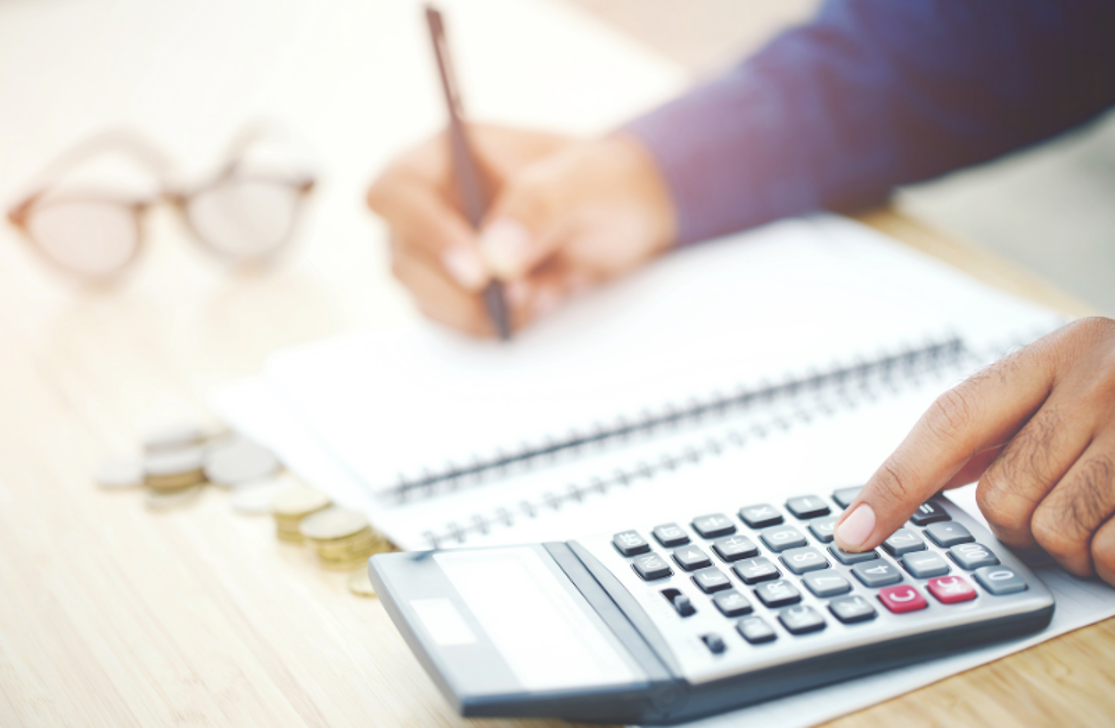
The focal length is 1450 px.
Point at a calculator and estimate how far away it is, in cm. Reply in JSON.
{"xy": [704, 611], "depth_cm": 34.5}
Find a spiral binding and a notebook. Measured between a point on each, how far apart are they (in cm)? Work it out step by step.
Spiral binding: at (792, 391), depth ≈ 44.2 cm
Notebook: at (640, 391), depth ≈ 45.3 cm
Gap in the image plane ≈ 4.6 cm
Depth gap = 45.3 - 44.2 = 1.1 cm
Distance = sqrt(gap in the image plane^2 + depth gap^2) = sqrt(4.6^2 + 1.1^2) = 4.7 cm
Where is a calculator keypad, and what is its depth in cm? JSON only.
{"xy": [803, 576], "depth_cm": 35.4}
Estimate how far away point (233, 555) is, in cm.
40.1
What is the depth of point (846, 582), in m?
0.350
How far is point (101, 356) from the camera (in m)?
0.511
